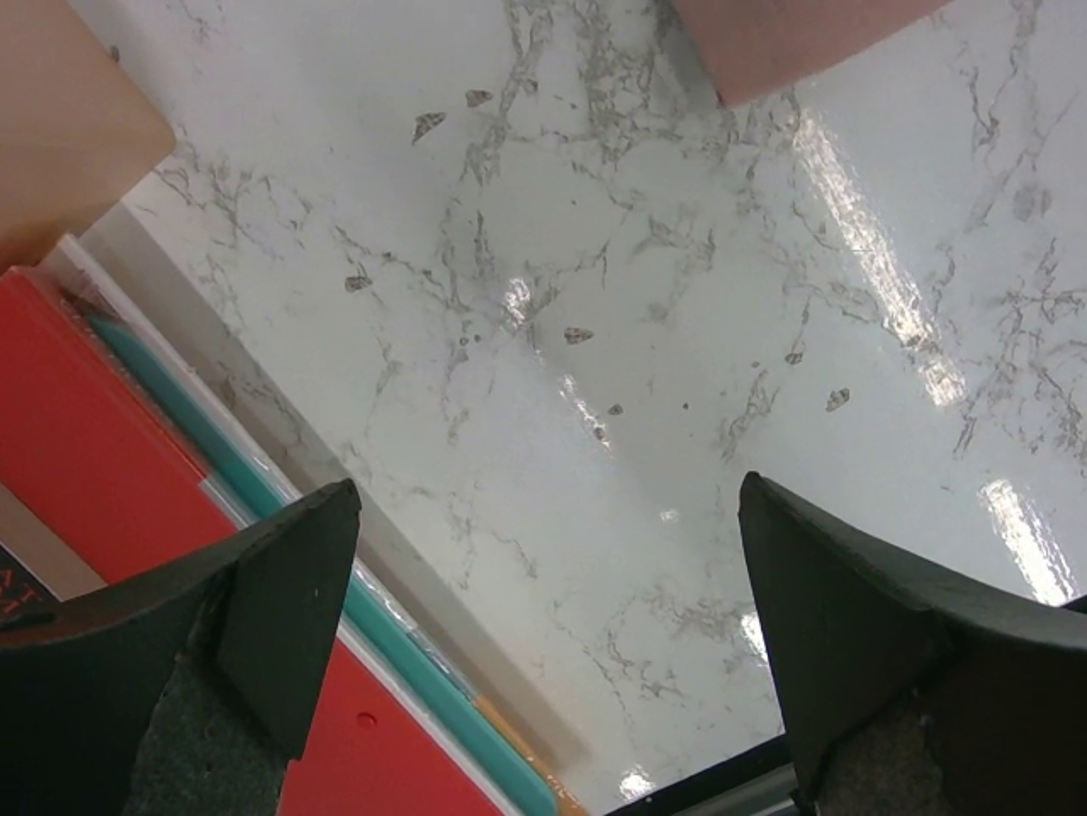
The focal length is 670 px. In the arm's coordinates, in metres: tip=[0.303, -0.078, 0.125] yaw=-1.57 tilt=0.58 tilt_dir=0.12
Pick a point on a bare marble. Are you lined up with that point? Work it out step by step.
Bare marble: at (556, 293)
Spot straight below the gripper: (571, 368)
Offset right in the picture: about -0.006 m
Offset up in the picture: about 0.029 m
Picture right, in the arm's axes = (cos(yaw), sin(yaw)) = (cos(-1.57), sin(-1.57)) = (0.001, -1.000)
Picture up, in the arm's axes = (-sin(yaw), cos(yaw)) = (1.000, 0.001)
Move = offset right * picture right + offset up * picture up = -0.006 * (0.001, -1.000) + 0.029 * (1.000, 0.001) = (0.029, 0.006) m
New position = tip + move = (0.303, -0.078) + (0.029, 0.006) = (0.332, -0.072) m
Length of the move = sqrt(0.029^2 + 0.006^2) = 0.030 m
Lined up (within 0.02 m)? 0.030 >= 0.02, so no
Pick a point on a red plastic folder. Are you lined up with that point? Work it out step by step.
Red plastic folder: at (92, 458)
Spot straight below the gripper: (571, 368)
Offset right in the picture: about -0.166 m
Offset up in the picture: about -0.023 m
Picture right, in the arm's axes = (cos(yaw), sin(yaw)) = (cos(-1.57), sin(-1.57)) = (0.001, -1.000)
Picture up, in the arm's axes = (-sin(yaw), cos(yaw)) = (1.000, 0.001)
Move = offset right * picture right + offset up * picture up = -0.166 * (0.001, -1.000) + (-0.023) * (1.000, 0.001) = (-0.023, 0.166) m
New position = tip + move = (0.303, -0.078) + (-0.023, 0.166) = (0.280, 0.088) m
Length of the move = sqrt((-0.023)^2 + 0.166^2) = 0.168 m
Lined up (within 0.02 m)? 0.168 >= 0.02, so no
